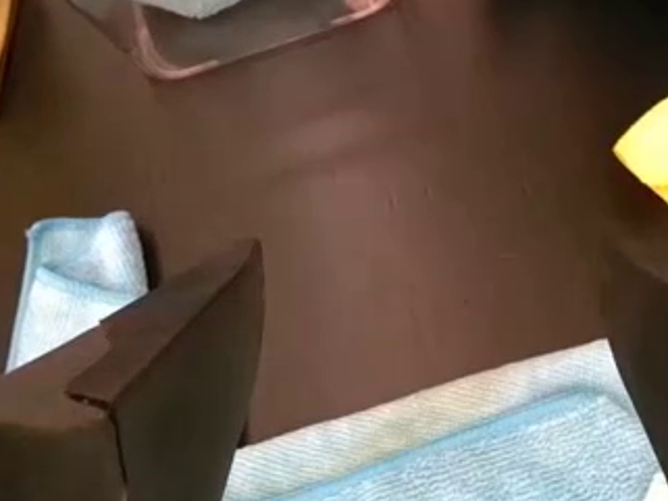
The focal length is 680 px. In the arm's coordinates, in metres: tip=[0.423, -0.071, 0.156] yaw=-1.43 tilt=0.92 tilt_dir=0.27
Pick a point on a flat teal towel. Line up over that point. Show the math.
Flat teal towel: at (429, 450)
Where the gripper would land: (478, 443)
Error right in the picture ≈ -0.017 m
Error up in the picture ≈ -0.002 m
Picture right, in the arm's axes = (cos(yaw), sin(yaw)) = (cos(-1.43), sin(-1.43)) = (0.140, -0.990)
Picture up, in the arm's axes = (-sin(yaw), cos(yaw)) = (0.990, 0.140)
Move = error right * picture right + error up * picture up = -0.017 * (0.140, -0.990) + (-0.002) * (0.990, 0.140) = (-0.004, 0.017) m
New position = tip + move = (0.423, -0.071) + (-0.004, 0.017) = (0.419, -0.054) m
Distance to move = sqrt((-0.004)^2 + 0.017^2) = 0.017 m
Lined up to begin with (within 0.02 m)? 0.017 < 0.02, so yes
